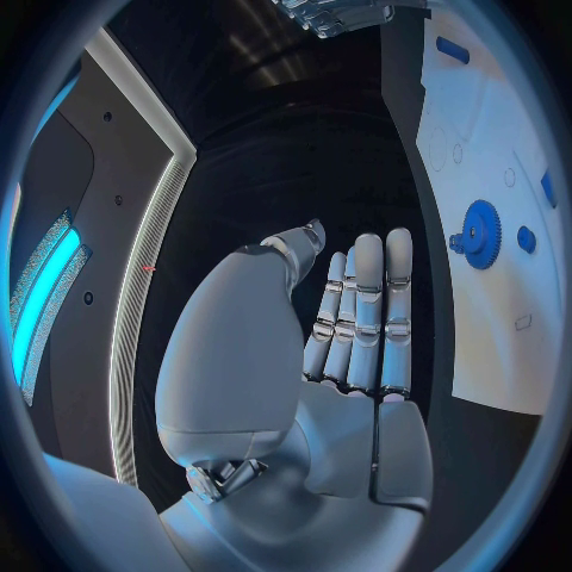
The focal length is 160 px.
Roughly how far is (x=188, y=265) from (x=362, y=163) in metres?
1.128

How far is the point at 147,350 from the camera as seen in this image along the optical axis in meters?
0.917

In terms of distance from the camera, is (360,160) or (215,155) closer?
(360,160)

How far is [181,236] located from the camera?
41.40 inches

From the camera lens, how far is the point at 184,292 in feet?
2.938

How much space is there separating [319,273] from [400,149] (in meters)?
0.732

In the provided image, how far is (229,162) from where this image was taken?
106.7cm

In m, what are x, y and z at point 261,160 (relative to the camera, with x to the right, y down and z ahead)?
(-0.173, -0.663, 0.935)

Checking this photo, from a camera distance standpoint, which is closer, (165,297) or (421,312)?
(421,312)

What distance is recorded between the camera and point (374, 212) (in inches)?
24.28

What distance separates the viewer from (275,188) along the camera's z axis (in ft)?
2.710

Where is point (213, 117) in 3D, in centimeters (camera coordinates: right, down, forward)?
(-71.8, -131.2, 114.2)

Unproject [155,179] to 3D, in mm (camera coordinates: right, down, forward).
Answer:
(-1226, -793, 1071)

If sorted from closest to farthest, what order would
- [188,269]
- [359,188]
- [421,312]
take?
[421,312], [359,188], [188,269]

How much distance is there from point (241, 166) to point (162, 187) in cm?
84.2

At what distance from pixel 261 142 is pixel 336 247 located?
34.72 inches

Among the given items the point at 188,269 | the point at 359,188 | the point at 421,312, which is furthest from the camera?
the point at 188,269

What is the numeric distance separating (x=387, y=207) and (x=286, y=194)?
497 millimetres

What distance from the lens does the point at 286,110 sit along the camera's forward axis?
3.305 feet

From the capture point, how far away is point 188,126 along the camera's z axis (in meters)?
1.227

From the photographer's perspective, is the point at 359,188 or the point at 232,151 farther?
the point at 232,151

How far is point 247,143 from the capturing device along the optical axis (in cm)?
105.1

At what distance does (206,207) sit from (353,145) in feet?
3.281
